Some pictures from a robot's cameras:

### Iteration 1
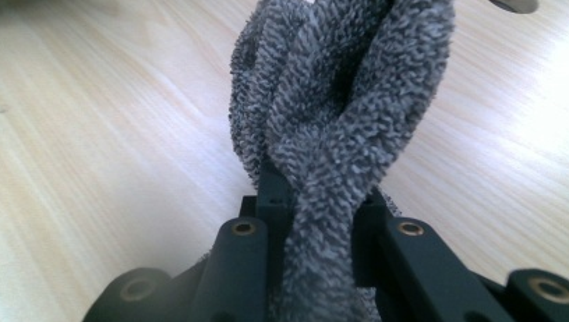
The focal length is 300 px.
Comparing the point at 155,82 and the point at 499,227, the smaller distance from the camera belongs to the point at 499,227.
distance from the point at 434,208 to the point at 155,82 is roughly 17.6 cm
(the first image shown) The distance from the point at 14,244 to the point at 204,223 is 8.2 cm.

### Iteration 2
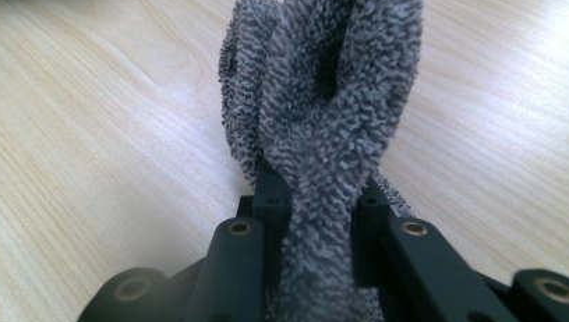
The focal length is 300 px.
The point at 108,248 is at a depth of 11.7 cm.
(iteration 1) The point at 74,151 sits 15.7 cm from the camera.
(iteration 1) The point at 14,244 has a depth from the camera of 13.2 cm.
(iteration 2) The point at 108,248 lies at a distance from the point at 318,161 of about 9.5 cm.
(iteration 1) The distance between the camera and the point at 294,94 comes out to 8.4 cm.
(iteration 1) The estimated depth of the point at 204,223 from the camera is 14.5 cm.
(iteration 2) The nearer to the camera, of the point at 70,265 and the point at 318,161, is the point at 318,161.
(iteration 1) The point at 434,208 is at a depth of 16.0 cm.
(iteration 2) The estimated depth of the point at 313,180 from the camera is 7.4 cm.
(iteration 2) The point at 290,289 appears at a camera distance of 7.0 cm.
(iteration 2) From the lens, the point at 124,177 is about 13.2 cm away.
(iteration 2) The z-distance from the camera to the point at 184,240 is 12.1 cm.
